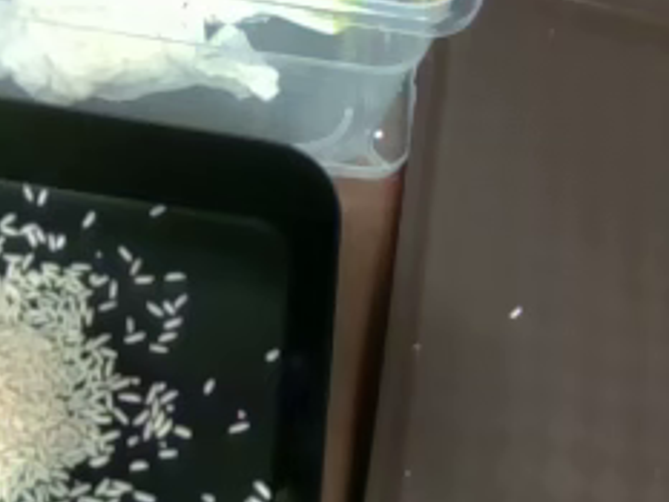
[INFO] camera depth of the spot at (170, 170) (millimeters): 327
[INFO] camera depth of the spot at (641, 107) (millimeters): 409
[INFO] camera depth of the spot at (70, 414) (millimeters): 301
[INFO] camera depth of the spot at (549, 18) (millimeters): 420
